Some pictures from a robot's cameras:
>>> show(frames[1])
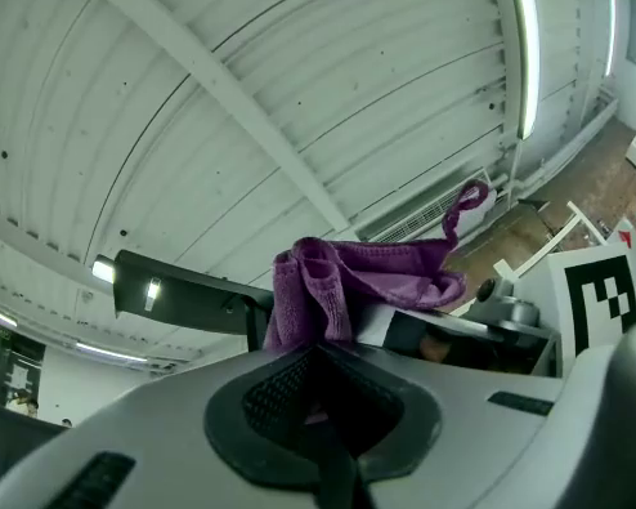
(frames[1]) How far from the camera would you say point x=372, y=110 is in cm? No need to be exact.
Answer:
100 cm
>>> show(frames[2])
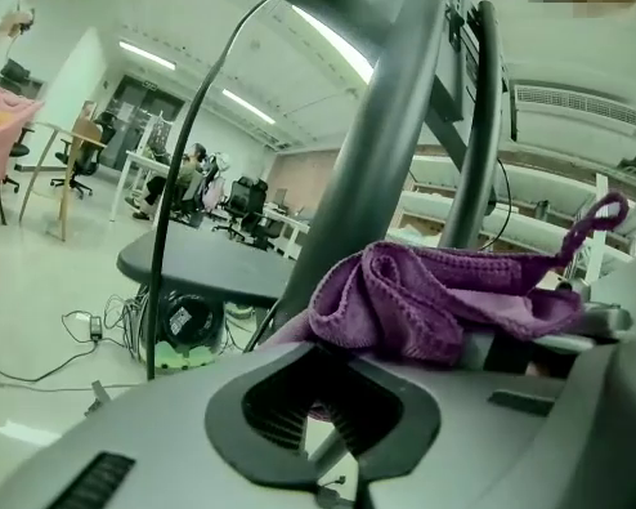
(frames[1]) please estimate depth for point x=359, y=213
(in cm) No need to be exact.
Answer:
164 cm
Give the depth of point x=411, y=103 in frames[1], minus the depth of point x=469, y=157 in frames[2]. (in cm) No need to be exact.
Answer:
77 cm
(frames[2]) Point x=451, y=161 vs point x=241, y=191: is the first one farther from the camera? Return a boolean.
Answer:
false
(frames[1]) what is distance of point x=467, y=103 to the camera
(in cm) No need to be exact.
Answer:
105 cm
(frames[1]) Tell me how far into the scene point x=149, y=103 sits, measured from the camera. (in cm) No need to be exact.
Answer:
61 cm
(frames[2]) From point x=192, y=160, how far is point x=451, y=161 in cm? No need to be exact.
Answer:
298 cm
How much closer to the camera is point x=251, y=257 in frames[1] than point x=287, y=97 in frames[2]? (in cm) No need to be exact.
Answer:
121 cm
